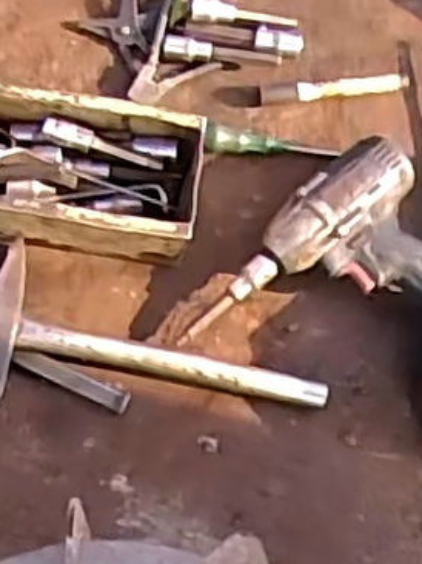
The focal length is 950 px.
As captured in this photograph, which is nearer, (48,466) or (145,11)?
(48,466)

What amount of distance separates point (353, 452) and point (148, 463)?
161 millimetres

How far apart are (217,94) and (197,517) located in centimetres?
35.1

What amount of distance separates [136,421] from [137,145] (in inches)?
8.65

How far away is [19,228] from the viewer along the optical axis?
72.6 cm

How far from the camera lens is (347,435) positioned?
2.489 ft

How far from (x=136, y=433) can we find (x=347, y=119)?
321 millimetres

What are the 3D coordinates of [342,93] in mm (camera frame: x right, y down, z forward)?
(112, -162, 819)

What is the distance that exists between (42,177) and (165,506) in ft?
0.888

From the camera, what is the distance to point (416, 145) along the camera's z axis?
2.692 ft

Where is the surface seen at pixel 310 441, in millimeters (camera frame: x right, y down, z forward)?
(77, 125, 755)

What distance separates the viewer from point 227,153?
0.796 metres

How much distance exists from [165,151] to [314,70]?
0.159m

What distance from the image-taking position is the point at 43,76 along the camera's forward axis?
80.3 cm

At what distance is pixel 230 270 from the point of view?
0.784 m

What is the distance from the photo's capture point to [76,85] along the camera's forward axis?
2.652 ft

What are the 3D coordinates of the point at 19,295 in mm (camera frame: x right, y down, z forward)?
(-148, 10, 723)

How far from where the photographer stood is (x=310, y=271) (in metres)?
0.767

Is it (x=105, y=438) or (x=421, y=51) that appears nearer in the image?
(x=105, y=438)

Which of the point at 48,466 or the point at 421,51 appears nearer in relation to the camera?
the point at 48,466

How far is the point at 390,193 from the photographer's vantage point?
0.756 m
